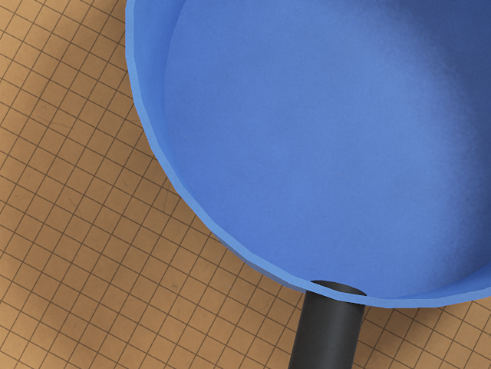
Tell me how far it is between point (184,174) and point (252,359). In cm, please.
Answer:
8.8 cm
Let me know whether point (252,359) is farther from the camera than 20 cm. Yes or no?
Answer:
Yes
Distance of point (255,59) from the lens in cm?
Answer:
53.4 cm
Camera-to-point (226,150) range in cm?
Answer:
52.9 cm
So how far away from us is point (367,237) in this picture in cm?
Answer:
52.4 cm
